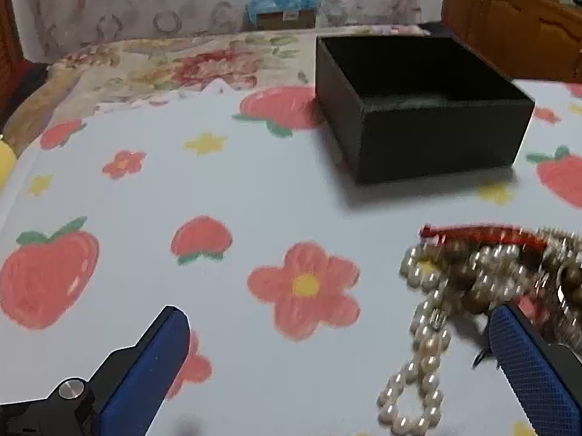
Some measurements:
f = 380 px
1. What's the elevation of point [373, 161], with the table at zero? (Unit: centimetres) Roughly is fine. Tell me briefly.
Measured up from the table, point [373, 161] is at 2 cm.
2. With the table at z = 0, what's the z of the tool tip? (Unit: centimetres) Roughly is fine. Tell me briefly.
The tool tip's height over the table is 4 cm.
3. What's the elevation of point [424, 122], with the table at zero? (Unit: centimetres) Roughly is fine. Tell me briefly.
Measured up from the table, point [424, 122] is at 5 cm.
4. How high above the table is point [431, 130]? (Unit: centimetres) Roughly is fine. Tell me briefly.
Point [431, 130] is 4 cm above the table.
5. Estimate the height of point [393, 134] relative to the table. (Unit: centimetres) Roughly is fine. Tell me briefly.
Measured up from the table, point [393, 134] is at 4 cm.
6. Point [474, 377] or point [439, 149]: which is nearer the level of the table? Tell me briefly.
The one that's lower is point [474, 377].
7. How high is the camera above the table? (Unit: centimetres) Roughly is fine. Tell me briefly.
The lens's height over the table is 16 cm.
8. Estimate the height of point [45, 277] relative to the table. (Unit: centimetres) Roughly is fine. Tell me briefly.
Measured up from the table, point [45, 277] is at 0 cm.
